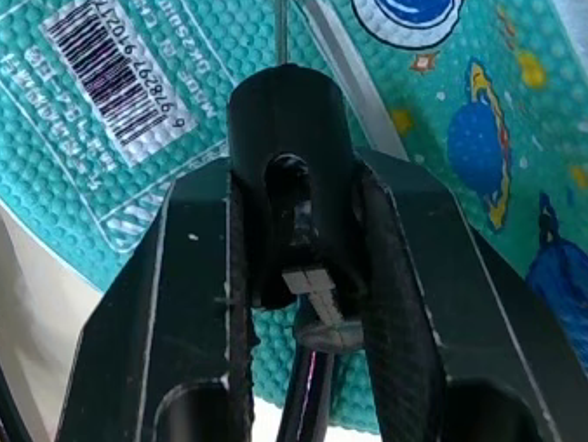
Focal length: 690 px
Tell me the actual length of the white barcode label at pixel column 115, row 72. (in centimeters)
3.0 cm

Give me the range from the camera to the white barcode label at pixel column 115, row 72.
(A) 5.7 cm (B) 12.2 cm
B

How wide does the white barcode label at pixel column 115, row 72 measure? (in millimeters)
13 mm

